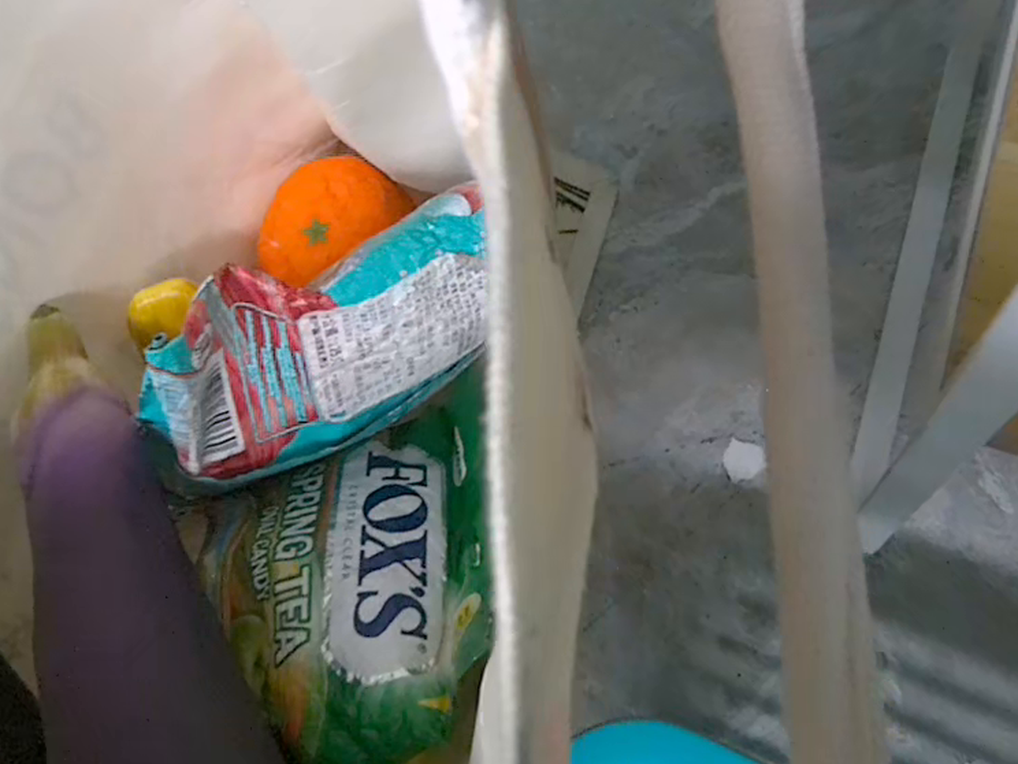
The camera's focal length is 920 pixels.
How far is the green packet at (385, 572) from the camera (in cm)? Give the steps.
True size ≈ 7.1 cm
Edge pixels: (330, 456), (455, 717)
Size in pixels = √((455 − 330)² + (717 − 456)²) = 289 px
Distance from the camera = focal length × true size ÷ size in pixels = 920 × 7.1 ÷ 289 = 22.6 cm
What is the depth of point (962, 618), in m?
0.313
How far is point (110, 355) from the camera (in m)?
0.256
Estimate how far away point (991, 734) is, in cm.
30.0
